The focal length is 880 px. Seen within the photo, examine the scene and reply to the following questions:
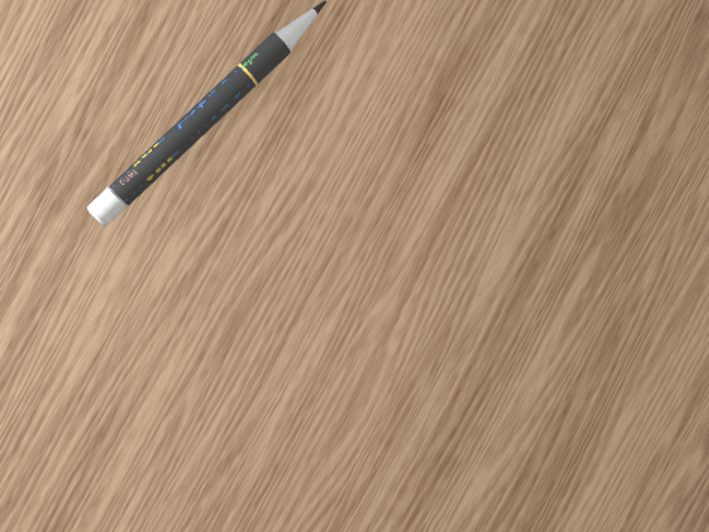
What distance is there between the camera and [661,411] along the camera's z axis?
427mm

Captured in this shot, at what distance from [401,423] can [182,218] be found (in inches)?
5.49

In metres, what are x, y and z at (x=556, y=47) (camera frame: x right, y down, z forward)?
(0.094, -0.102, 0.420)

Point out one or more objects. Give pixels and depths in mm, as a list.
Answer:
- marker (199, 119): 390 mm

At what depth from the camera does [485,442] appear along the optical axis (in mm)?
417

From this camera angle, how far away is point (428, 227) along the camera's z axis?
41.4 centimetres

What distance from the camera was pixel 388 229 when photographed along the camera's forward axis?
16.21 inches

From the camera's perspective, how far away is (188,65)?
40.1cm

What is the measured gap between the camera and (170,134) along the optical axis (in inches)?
15.32

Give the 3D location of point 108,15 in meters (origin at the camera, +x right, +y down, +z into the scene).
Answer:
(-0.111, -0.113, 0.397)

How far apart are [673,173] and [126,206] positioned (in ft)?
0.842

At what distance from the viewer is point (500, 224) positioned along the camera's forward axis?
41.8cm

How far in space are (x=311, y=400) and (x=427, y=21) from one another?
183 mm

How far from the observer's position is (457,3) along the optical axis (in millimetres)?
415
